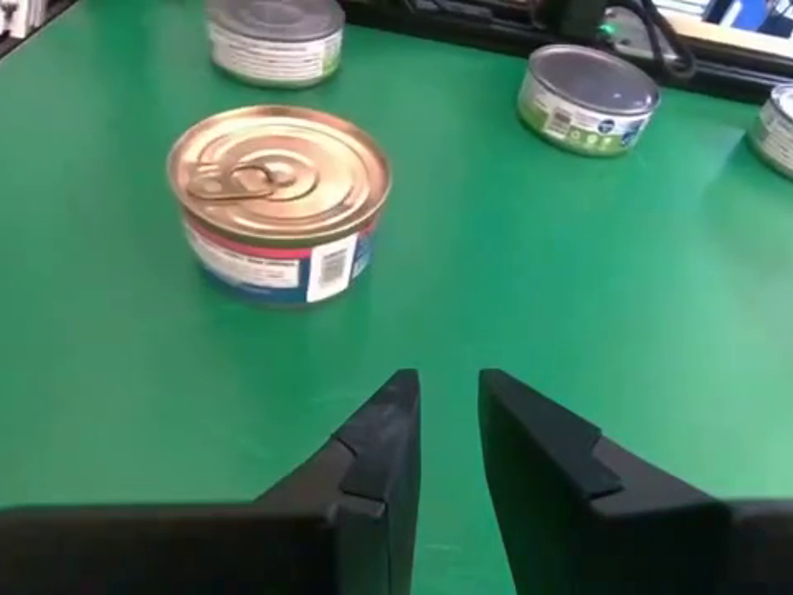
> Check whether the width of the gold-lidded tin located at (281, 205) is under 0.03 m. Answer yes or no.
no
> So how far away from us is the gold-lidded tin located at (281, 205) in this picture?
19.5 cm
